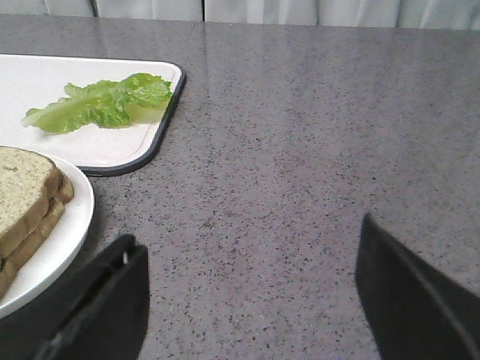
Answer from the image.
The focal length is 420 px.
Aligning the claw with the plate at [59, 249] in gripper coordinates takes 14.4 cm left and 11.6 cm down.
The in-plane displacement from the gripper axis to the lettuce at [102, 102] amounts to 16.3 cm left and 4.8 cm down.
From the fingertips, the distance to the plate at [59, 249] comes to 25.5 cm.
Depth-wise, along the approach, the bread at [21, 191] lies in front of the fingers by 19.2 cm.
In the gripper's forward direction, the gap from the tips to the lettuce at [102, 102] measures 36.2 cm.
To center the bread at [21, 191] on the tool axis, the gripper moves 17.4 cm left and 7.4 cm down.
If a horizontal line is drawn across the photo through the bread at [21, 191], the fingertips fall below it.
